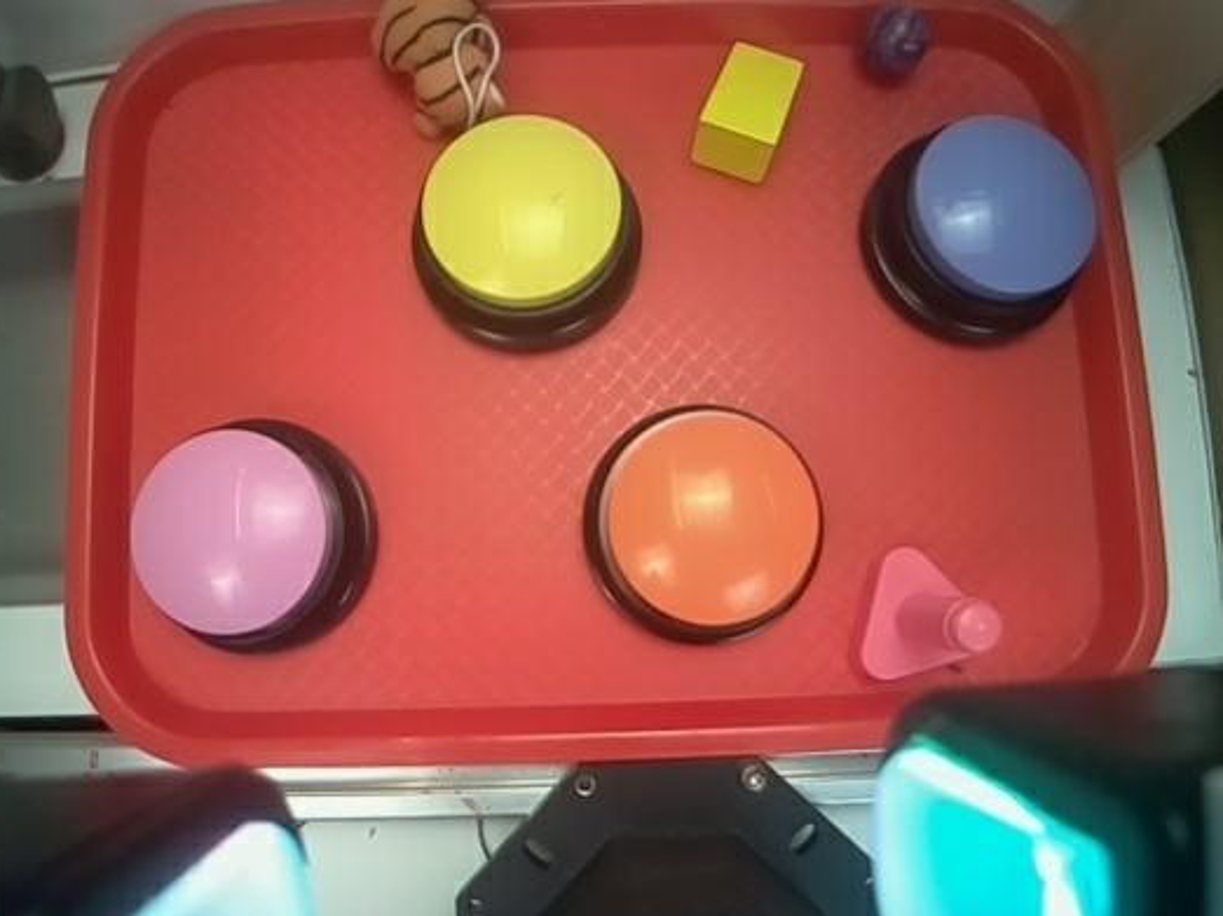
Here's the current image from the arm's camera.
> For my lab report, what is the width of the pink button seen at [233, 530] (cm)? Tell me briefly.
About 7.0 centimetres.
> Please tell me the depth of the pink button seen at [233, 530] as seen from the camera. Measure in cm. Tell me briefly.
Depth: 25.4 centimetres.
